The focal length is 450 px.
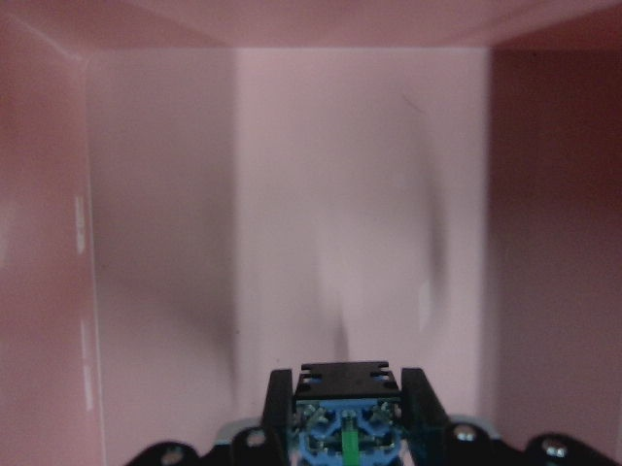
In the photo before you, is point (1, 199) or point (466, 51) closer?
point (1, 199)

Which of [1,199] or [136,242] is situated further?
[136,242]

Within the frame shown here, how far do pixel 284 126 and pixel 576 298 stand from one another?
13.0cm

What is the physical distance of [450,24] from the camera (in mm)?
152

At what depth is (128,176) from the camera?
0.172 metres

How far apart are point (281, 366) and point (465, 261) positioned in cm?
8.2

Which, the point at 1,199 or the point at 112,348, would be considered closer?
the point at 1,199

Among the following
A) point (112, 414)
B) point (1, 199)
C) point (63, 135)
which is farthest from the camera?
point (112, 414)

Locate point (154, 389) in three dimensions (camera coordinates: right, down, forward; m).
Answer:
(-0.063, 0.062, 0.181)

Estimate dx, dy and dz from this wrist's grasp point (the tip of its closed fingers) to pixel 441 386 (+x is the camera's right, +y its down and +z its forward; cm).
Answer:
(3.9, 0.3, 1.8)

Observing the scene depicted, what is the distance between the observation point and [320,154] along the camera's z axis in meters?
0.170

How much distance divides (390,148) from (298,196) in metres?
0.039

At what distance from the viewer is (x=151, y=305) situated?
0.177 m

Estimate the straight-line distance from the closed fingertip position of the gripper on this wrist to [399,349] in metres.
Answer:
0.030

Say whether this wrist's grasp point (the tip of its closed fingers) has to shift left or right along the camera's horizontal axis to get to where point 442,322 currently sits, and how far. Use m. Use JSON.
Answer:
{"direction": "right", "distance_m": 0.038}

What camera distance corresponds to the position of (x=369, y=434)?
0.140 metres

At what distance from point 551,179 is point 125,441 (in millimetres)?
196

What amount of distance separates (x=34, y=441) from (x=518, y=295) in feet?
0.579

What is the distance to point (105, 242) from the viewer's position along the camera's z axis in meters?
0.174

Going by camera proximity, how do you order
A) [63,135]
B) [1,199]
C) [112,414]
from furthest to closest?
[112,414], [63,135], [1,199]

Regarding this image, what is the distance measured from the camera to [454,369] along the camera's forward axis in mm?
177

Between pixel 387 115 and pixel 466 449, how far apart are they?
0.372 ft

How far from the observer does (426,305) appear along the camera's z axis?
0.175 m

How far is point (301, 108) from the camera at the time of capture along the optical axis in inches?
6.61

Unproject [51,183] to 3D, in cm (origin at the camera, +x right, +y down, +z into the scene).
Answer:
(-8.8, -1.7, 15.3)

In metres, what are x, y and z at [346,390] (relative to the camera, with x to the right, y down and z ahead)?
(0.011, 0.050, 0.143)

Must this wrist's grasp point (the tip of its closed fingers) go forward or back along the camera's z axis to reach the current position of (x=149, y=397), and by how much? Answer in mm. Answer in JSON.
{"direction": "forward", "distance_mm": 21}
